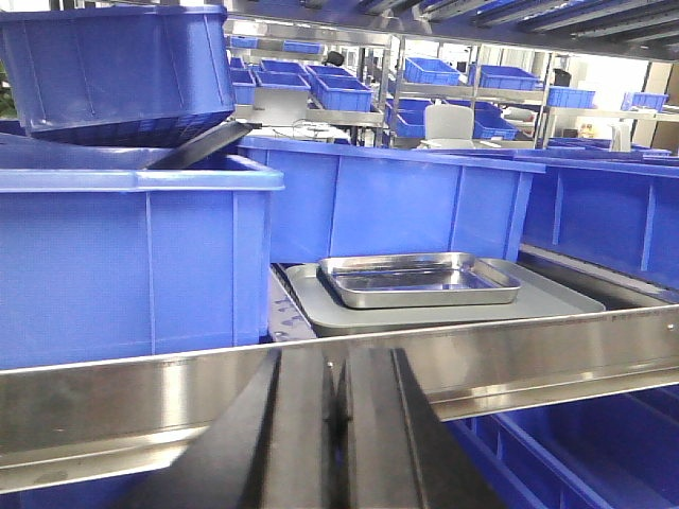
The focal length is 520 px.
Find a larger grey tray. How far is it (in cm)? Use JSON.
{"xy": [552, 298], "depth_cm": 68.7}
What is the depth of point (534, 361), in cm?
54.5
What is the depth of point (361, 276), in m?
0.733
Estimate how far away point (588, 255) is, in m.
0.835
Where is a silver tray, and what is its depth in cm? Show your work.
Pixel: (419, 278)
Endpoints: (328, 284), (510, 276)
Span in the image = sqrt((510 - 328)**2 + (284 - 276)**2) = 182 px
Real span ~ 24.1 cm
Distance = focal length * real span / span in the image = 520 * 24.1 / 182 = 68.9 cm
